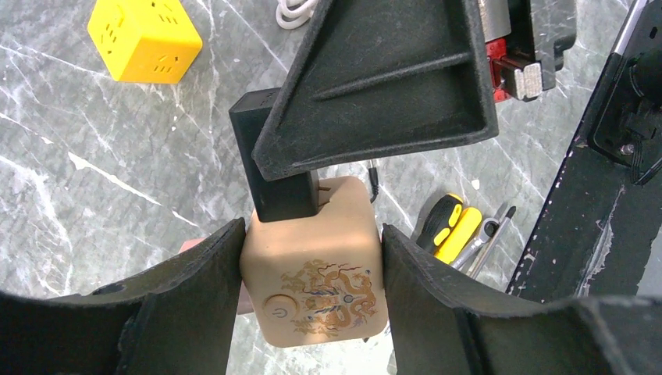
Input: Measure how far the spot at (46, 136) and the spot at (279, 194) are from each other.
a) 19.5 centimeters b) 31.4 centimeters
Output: b
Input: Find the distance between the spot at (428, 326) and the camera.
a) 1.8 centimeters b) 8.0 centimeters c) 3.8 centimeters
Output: b
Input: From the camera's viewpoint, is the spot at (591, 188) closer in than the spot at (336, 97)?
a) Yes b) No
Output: b
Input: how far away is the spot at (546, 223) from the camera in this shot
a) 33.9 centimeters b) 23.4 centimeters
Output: a
